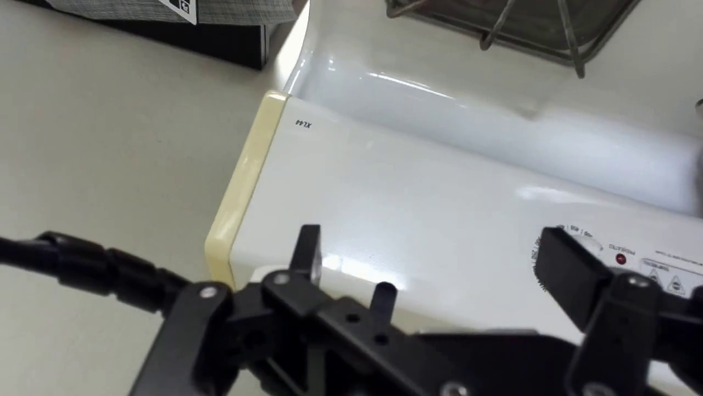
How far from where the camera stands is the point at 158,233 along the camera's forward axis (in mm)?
556

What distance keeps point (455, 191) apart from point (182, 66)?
1.789 ft

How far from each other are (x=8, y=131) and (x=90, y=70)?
0.15 metres

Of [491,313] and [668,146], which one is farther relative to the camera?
[668,146]

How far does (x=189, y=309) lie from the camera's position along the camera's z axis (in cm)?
10.1

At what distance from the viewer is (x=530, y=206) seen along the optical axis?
349 mm

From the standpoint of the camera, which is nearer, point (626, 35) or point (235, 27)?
point (626, 35)

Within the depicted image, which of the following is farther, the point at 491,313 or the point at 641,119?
the point at 641,119

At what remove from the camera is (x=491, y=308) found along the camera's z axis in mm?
320

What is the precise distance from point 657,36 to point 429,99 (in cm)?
21.7

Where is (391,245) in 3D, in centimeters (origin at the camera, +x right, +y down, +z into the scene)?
(3.0, 3.7, 32.6)

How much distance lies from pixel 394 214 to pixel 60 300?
40.6 centimetres

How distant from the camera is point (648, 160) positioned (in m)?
0.47

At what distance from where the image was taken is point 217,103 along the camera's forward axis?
2.154ft

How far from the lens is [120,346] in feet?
1.48

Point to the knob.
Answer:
(589, 245)

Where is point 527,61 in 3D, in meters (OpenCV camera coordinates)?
(0.181, -0.144, 0.422)

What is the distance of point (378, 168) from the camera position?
34.6 centimetres
